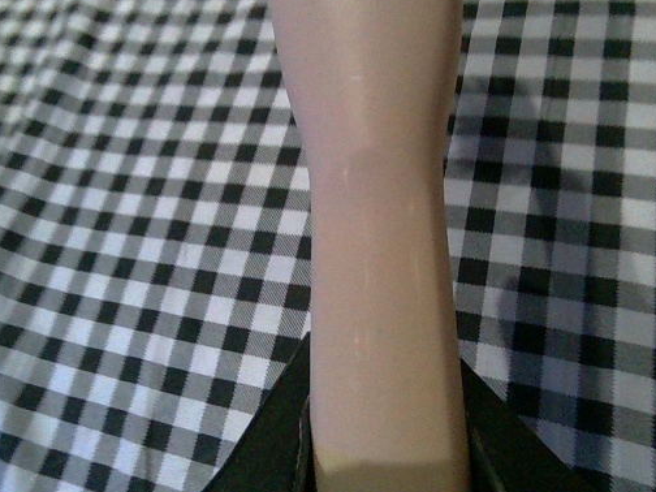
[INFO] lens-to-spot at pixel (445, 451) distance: 0.072 meters
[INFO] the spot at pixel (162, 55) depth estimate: 0.280 meters
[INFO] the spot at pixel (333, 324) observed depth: 0.078 meters
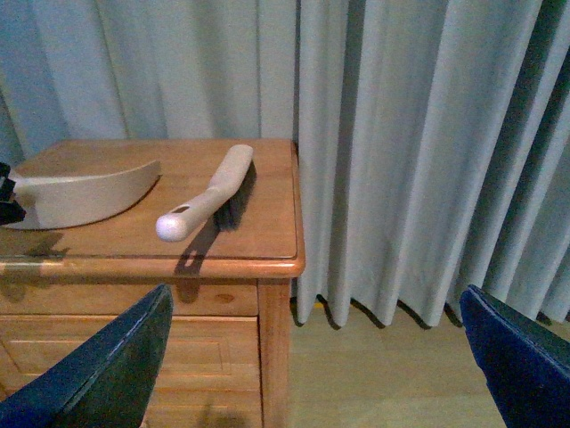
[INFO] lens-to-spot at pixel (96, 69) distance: 0.681 meters
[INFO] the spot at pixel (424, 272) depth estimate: 0.990 meters
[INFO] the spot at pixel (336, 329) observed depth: 1.059 meters
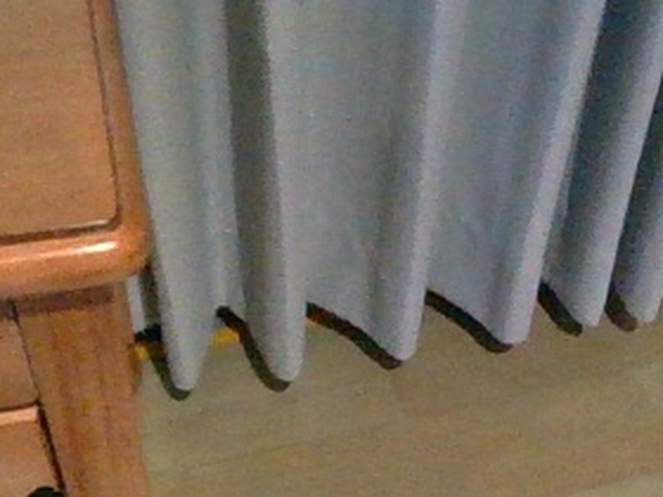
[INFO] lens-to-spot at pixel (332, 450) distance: 0.995 meters
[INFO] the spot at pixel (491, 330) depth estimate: 1.104 meters
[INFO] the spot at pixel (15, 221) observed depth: 0.354 meters
